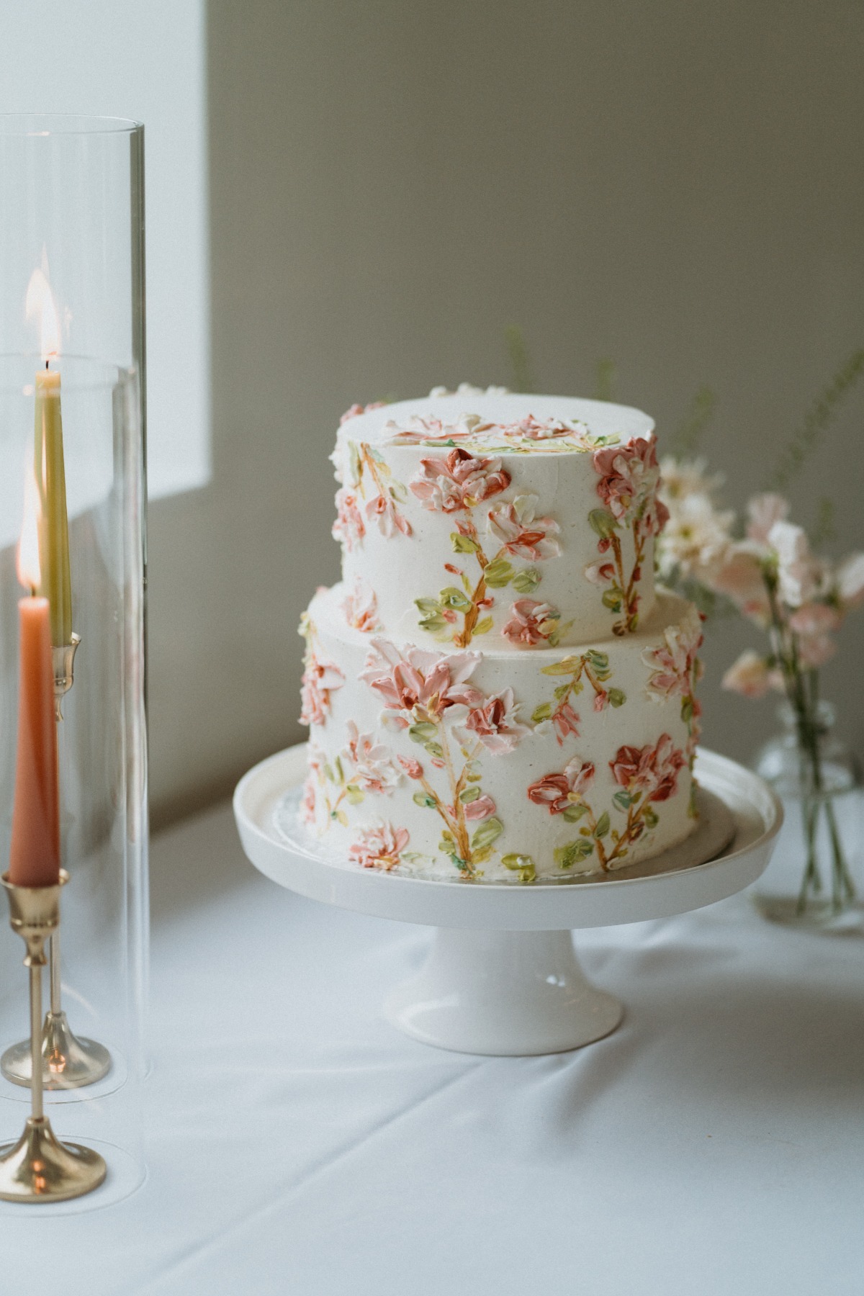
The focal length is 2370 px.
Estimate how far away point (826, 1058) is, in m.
1.317
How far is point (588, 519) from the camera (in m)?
1.230
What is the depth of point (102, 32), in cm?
148.4
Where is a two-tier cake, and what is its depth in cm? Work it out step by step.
Location: (499, 644)
Edge pixels: (491, 392), (507, 878)
Apparent size = sqrt((507 - 491)**2 + (878 - 392)**2) = 486 px
Actual size ~ 25.5 cm
Distance = focal length * actual size / apparent size = 2370 * 25.5 / 486 = 124.4 cm
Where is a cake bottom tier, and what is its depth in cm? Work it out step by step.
Location: (500, 749)
Edge pixels: (309, 749), (695, 745)
Apparent size = sqrt((695 - 309)**2 + (749 - 745)**2) = 386 px
Actual size ~ 20.2 cm
Distance = focal length * actual size / apparent size = 2370 * 20.2 / 386 = 124.0 cm
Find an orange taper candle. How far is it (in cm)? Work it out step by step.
Location: (37, 730)
Edge pixels: (29, 481), (37, 885)
Apparent size = sqrt((37 - 29)**2 + (885 - 481)**2) = 404 px
Actual size ~ 18.1 cm
Distance = focal length * actual size / apparent size = 2370 * 18.1 / 404 = 106.2 cm
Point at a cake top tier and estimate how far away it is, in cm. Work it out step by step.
Location: (496, 518)
Edge pixels: (338, 512), (659, 525)
Apparent size = sqrt((659 - 338)**2 + (525 - 512)**2) = 321 px
Actual size ~ 16.8 cm
Distance = focal length * actual size / apparent size = 2370 * 16.8 / 321 = 124.0 cm
